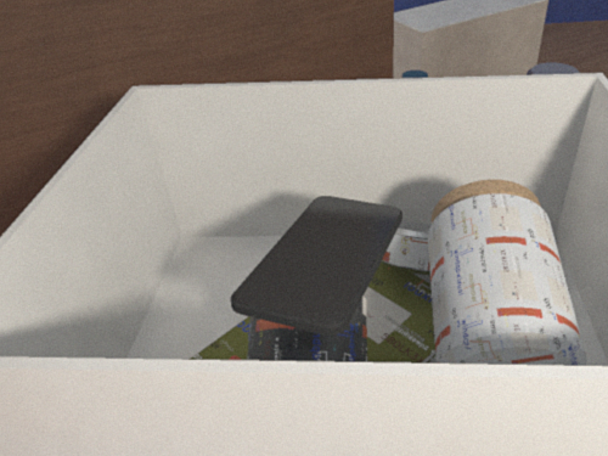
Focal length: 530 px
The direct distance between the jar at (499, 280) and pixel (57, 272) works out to 0.283 m.
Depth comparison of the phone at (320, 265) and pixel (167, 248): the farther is pixel (167, 248).
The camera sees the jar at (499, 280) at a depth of 0.312 m.
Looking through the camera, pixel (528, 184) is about 0.488 m away.
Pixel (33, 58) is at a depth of 0.669 m.
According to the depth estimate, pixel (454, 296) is 0.326 m from the camera.
